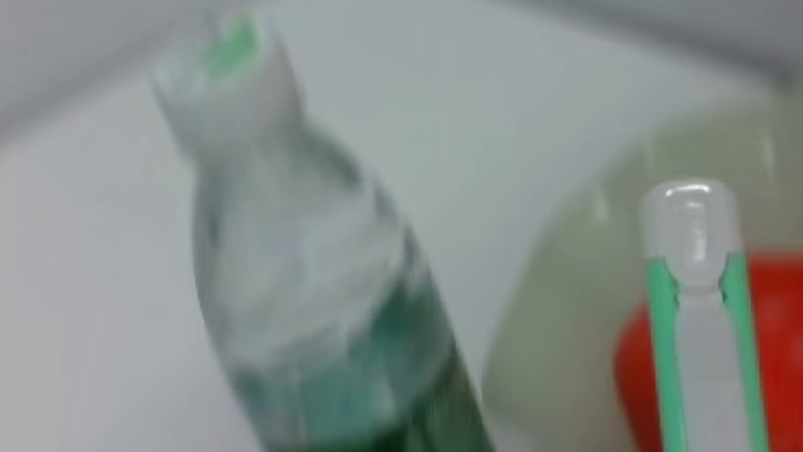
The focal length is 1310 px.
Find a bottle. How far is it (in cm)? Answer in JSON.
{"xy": [328, 329], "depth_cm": 31.9}
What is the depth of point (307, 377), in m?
0.323
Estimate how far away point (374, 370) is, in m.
0.326
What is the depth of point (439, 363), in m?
0.341
